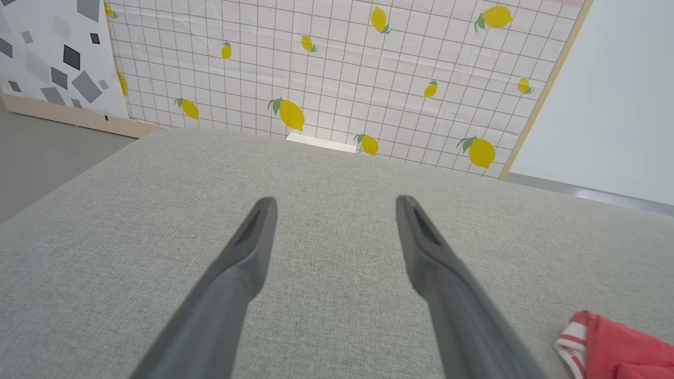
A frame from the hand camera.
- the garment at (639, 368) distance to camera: 18.0 centimeters
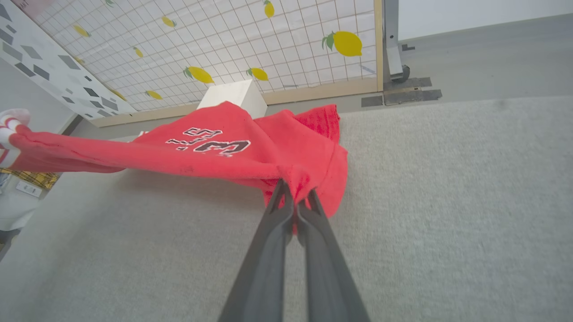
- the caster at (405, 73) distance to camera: 76.0 centimeters
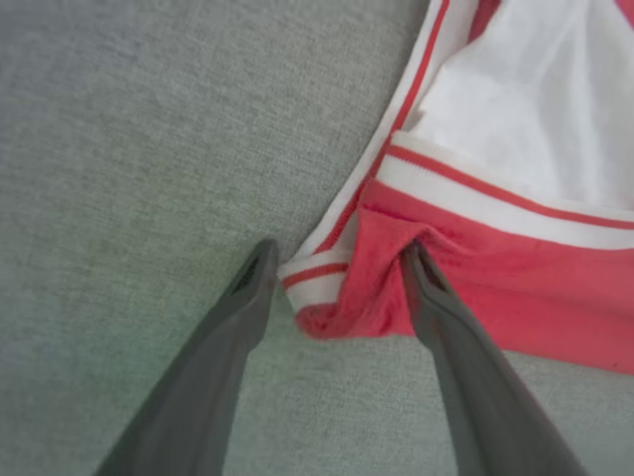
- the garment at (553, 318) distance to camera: 13.5 centimeters
